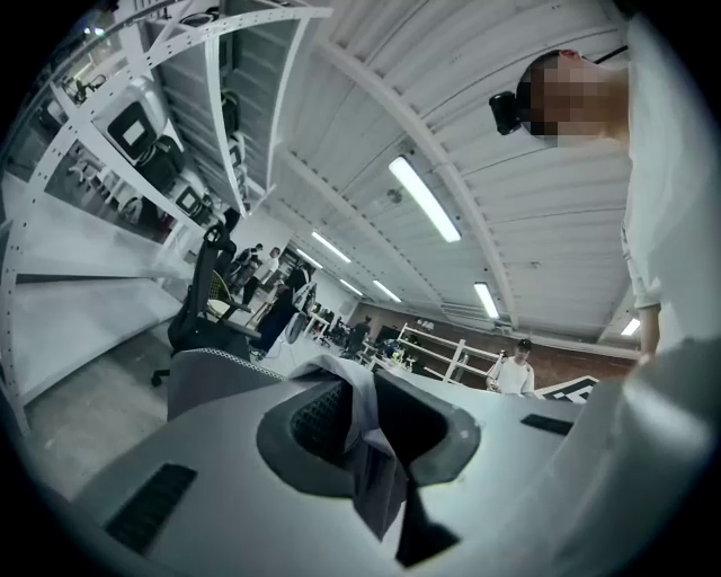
The range from the camera to point x=263, y=206 is 4.54 metres.
The camera sees point x=466, y=180 at a depth of 1.49 metres.
In this image, point x=414, y=278 is behind point x=391, y=167 by roughly 2.47 metres.
The camera's distance to point x=407, y=204 comes out to 2.31 metres.
The range from the camera to point x=222, y=201 is 1.55 metres.
From where the picture was taken, point x=392, y=251 is about 3.54 metres away.
Point x=263, y=206 lies at a distance from point x=222, y=201 of about 3.60 metres.
